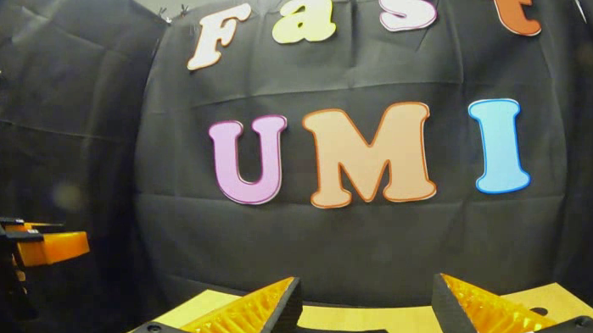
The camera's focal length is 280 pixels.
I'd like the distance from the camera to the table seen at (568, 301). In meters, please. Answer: Around 0.405 m
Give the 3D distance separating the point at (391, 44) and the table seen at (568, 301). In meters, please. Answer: Around 1.055 m
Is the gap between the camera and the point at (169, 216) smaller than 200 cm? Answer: Yes
